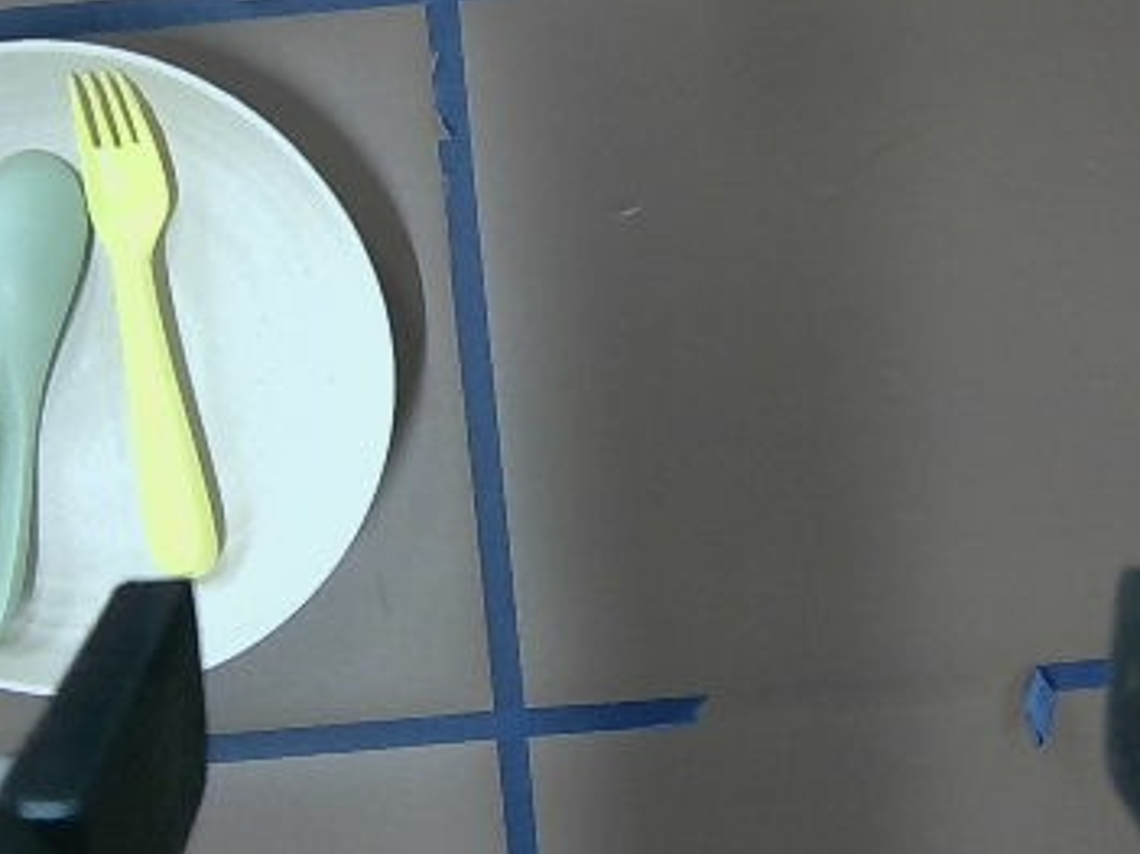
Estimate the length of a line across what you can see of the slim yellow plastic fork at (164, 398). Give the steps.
Physical size ≈ 15.5 cm
Edges: (108, 71), (196, 577)
Apparent size = √((196 − 108)² + (577 − 71)²) = 514 px
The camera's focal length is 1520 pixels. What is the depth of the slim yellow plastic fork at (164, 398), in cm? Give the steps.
Depth = focal length × physical size ÷ apparent size = 1520 × 15.5 ÷ 514 = 45.8 cm
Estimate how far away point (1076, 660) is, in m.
0.484
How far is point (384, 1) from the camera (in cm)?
45.1
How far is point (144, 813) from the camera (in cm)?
12.5
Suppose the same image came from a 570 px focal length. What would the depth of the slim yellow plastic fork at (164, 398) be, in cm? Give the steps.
Depth = focal length × physical size ÷ apparent size = 570 × 15.5 ÷ 514 = 17.2 cm
